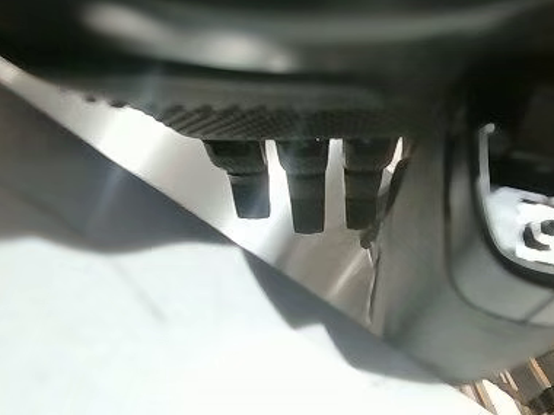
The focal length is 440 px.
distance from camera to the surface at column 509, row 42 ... 0.05 meters
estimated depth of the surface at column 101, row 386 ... 0.07 meters
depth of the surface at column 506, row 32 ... 0.05 meters
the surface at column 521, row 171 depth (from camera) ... 0.06 meters
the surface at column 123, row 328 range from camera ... 0.08 meters
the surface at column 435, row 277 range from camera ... 0.07 meters
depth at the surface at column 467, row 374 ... 0.08 meters
